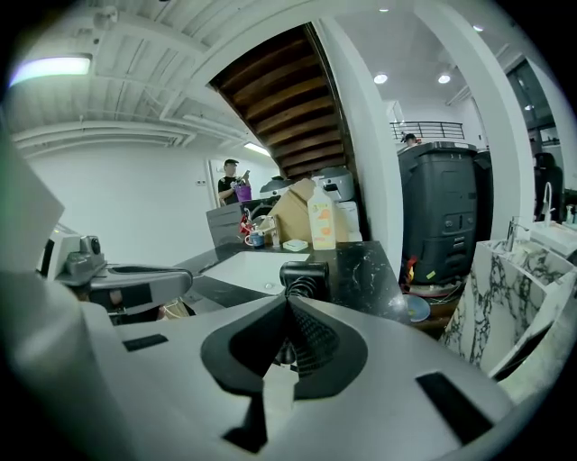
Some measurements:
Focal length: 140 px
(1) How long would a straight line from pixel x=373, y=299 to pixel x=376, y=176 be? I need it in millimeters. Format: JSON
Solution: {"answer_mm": 906}
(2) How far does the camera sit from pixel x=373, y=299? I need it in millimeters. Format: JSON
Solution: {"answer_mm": 247}
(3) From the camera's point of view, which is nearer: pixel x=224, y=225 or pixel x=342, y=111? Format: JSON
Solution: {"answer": "pixel x=224, y=225"}
